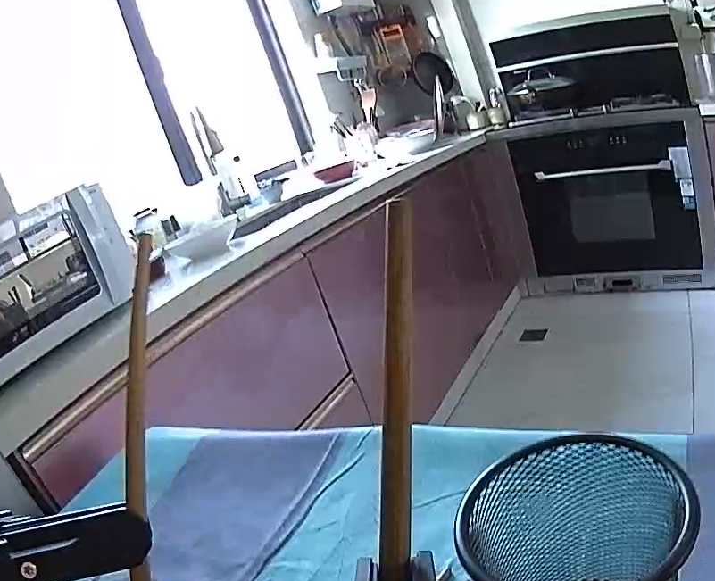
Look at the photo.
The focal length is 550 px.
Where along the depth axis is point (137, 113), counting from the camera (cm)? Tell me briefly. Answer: Estimated at 174 cm.
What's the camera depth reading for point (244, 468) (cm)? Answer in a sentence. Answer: It's 45 cm away.
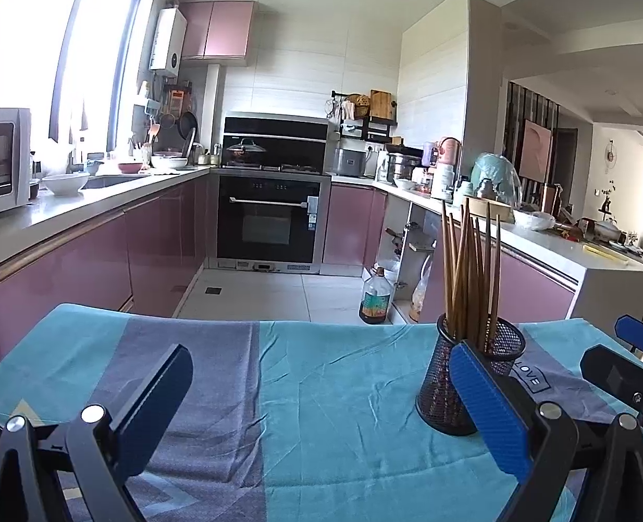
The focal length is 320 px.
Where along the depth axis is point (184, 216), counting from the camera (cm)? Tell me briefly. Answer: Estimated at 175 cm.
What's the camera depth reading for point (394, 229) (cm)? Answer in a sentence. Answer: It's 214 cm away.
